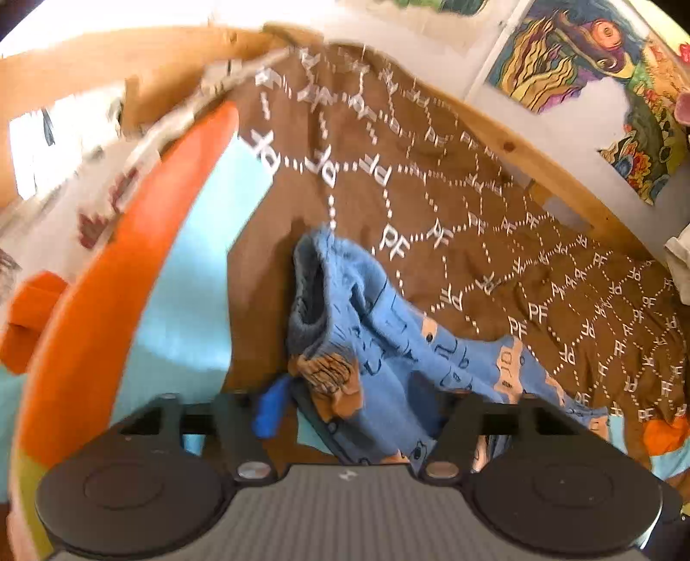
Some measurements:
<question>What's the depth of pixel (277, 515) in this frame? A rough figure will do.</question>
<answer>0.05 m</answer>
<question>Using depth, how far is pixel (409, 233) from pixel (613, 332)? A rough figure will do.</question>
<answer>0.40 m</answer>
<question>Give me the depth of pixel (409, 233). A rough figure will do.</question>
<answer>0.30 m</answer>
<question>Is pixel (227, 271) more than 0.3 m from where the picture was taken?</question>
<answer>no</answer>
